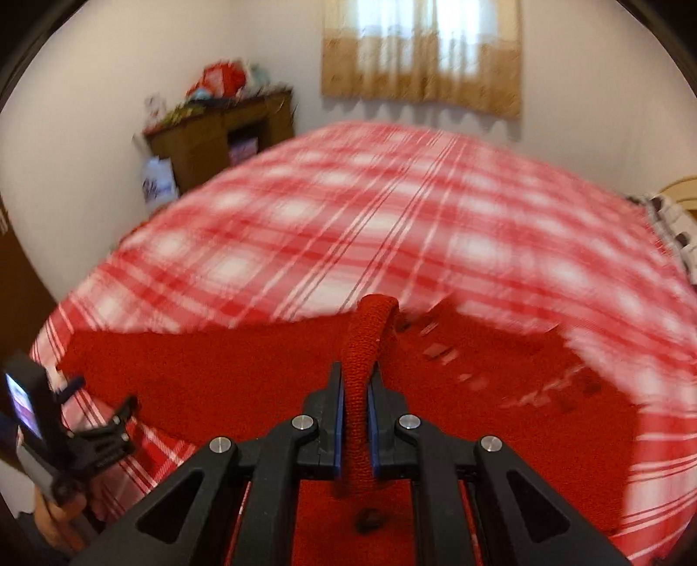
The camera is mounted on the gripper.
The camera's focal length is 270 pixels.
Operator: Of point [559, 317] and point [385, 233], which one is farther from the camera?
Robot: point [385, 233]
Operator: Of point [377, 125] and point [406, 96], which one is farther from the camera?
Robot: point [406, 96]
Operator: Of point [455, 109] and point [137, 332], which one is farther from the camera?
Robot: point [455, 109]
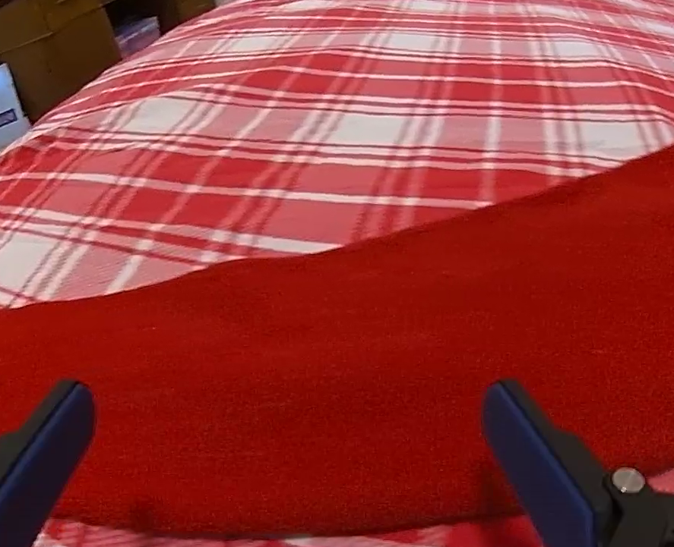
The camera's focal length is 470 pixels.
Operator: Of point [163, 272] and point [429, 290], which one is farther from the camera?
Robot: point [163, 272]
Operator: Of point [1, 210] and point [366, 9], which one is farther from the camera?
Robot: point [366, 9]
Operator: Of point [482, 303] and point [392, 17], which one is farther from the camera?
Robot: point [392, 17]
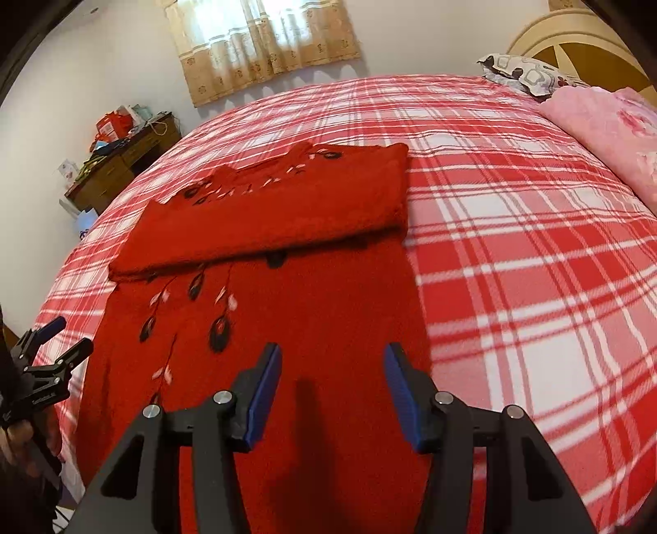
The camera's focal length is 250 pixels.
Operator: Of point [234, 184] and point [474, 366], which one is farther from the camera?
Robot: point [234, 184]
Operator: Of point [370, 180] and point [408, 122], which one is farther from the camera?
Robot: point [408, 122]
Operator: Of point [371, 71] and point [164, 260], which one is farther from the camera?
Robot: point [371, 71]
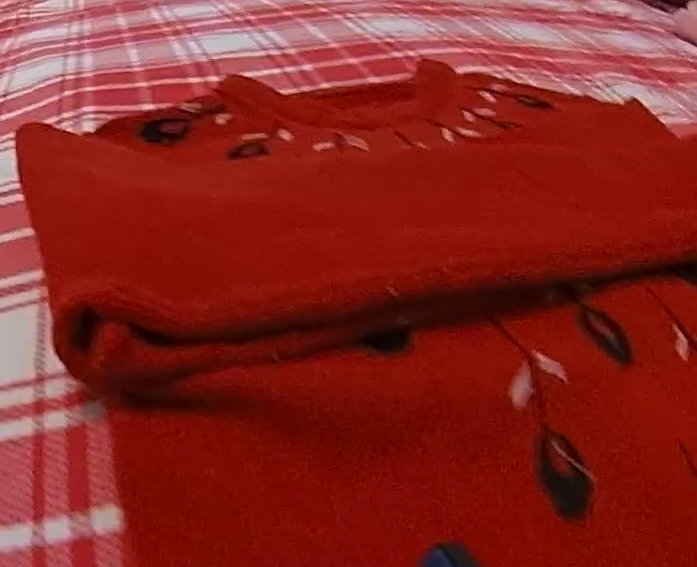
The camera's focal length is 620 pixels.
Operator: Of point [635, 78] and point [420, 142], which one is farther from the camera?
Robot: point [635, 78]
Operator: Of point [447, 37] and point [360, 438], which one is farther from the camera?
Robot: point [447, 37]
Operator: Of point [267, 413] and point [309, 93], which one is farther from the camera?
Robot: point [309, 93]
